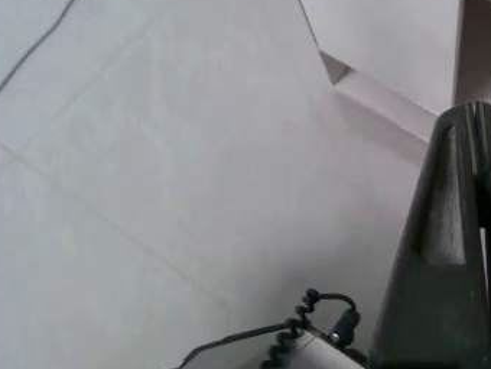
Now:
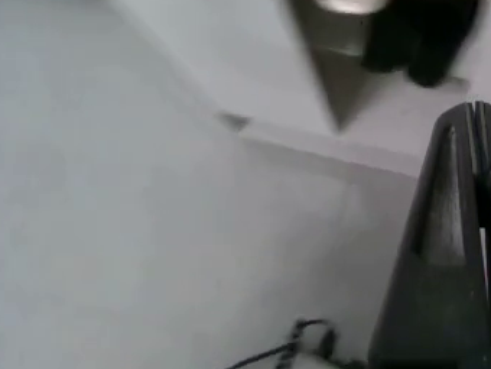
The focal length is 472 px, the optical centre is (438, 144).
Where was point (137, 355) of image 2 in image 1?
[157, 299]
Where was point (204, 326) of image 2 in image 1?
[236, 291]
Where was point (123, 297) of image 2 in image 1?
[163, 229]
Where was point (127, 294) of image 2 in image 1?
[168, 227]
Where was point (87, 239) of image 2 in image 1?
[148, 154]
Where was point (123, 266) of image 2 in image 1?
[173, 195]
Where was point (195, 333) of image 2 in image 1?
[224, 296]
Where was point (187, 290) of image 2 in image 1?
[230, 243]
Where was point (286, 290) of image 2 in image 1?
[337, 279]
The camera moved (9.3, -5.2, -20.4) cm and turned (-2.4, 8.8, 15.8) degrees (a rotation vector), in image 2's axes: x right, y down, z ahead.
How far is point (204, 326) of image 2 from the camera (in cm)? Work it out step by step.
In image 1: (236, 291)
Lens distortion: small
Corrected for the turn = (236, 291) rotated by (2.4, -8.8, -15.8) degrees = (198, 342)
Disparity in y = 342 - 326 = 16 px
Pixels from centre = 342 - 144 = 198 px
Depth = (focal length · move down - pixels from centre · move ahead) / disparity = (472 · (-5.2) - 198 · (-20.4)) / 16 = (-2454.4 - (-4039.2)) / 16 = 1584.8 / 16 = 99.0 cm
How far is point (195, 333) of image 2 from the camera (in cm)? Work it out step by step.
In image 1: (224, 296)
Lens distortion: small
Corrected for the turn = (224, 296) rotated by (2.4, -8.8, -15.8) degrees = (187, 351)
Disparity in y = 351 - 333 = 18 px
Pixels from centre = 351 - 144 = 207 px
Depth = (focal length · move down - pixels from centre · move ahead) / disparity = (472 · (-5.2) - 207 · (-20.4)) / 18 = (-2454.4 - (-4222.8)) / 18 = 1768.4 / 18 = 98.2 cm
